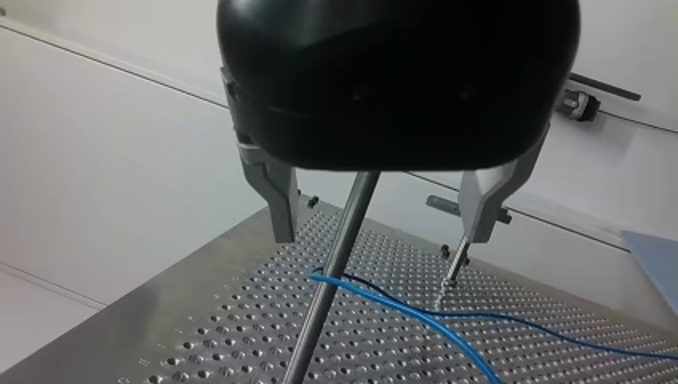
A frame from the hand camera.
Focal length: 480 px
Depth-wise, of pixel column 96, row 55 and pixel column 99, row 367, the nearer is pixel column 99, row 367.
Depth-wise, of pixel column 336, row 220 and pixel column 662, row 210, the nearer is pixel column 336, row 220.
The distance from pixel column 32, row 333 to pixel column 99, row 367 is 1.20 metres.
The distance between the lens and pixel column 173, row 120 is 1.25 metres.
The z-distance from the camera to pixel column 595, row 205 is 1.36 metres.
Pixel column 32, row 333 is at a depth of 1.24 metres.
